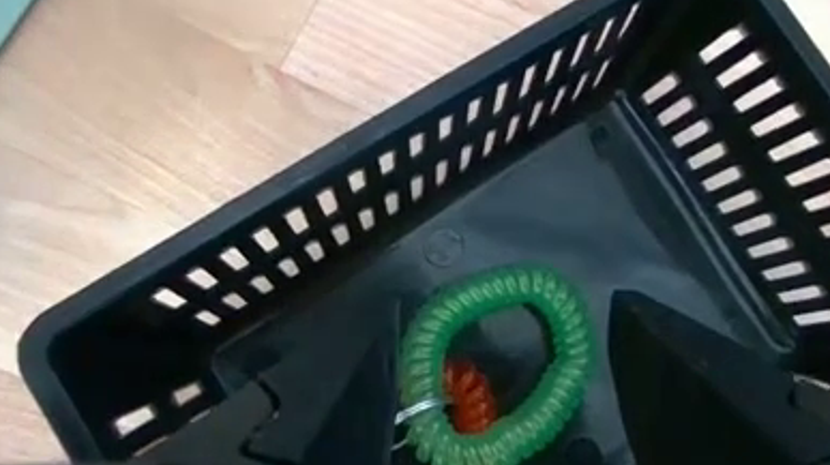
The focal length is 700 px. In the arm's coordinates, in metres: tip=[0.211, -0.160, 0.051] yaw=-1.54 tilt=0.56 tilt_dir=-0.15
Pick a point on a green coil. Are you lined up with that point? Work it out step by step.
Green coil: pixel (494, 367)
Spot straight below the gripper: (465, 328)
Offset right in the picture ≈ 0.009 m
Offset up in the picture ≈ -0.009 m
Picture right, in the arm's axes = (cos(yaw), sin(yaw)) = (cos(-1.54), sin(-1.54)) = (0.031, -1.000)
Picture up, in the arm's axes = (-sin(yaw), cos(yaw)) = (1.000, 0.031)
Move = offset right * picture right + offset up * picture up = 0.009 * (0.031, -1.000) + (-0.009) * (1.000, 0.031) = (-0.009, -0.009) m
Goal = tip + move = (0.211, -0.160) + (-0.009, -0.009) = (0.202, -0.169) m
Distance to move = sqrt((-0.009)^2 + (-0.009)^2) = 0.013 m
Lined up (within 0.02 m)? 0.013 < 0.02, so yes
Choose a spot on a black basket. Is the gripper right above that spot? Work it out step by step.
Black basket: pixel (773, 163)
Spot straight below the gripper: (465, 328)
Offset right in the picture ≈ 0.068 m
Offset up in the picture ≈ 0.037 m
Picture right, in the arm's axes = (cos(yaw), sin(yaw)) = (cos(-1.54), sin(-1.54)) = (0.031, -1.000)
Picture up, in the arm's axes = (-sin(yaw), cos(yaw)) = (1.000, 0.031)
Move = offset right * picture right + offset up * picture up = 0.068 * (0.031, -1.000) + 0.037 * (1.000, 0.031) = (0.039, -0.067) m
Goal = tip + move = (0.211, -0.160) + (0.039, -0.067) = (0.250, -0.227) m
Distance to move = sqrt(0.039^2 + (-0.067)^2) = 0.078 m
Lined up (within 0.02 m)? 0.078 >= 0.02, so no
